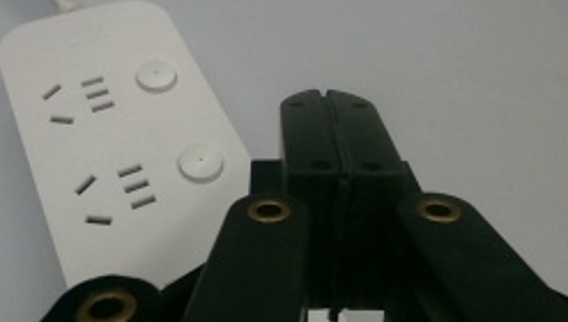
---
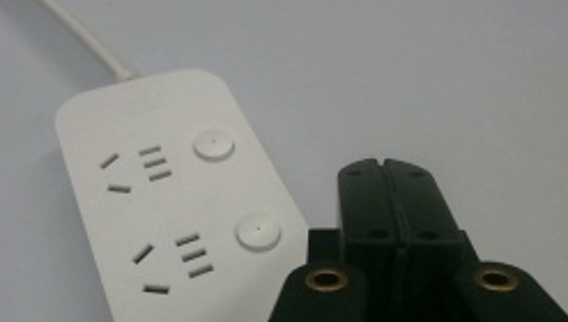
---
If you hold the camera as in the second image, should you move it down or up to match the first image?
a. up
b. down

b.

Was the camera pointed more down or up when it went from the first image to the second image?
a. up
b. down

a.

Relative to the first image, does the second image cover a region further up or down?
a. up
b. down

a.

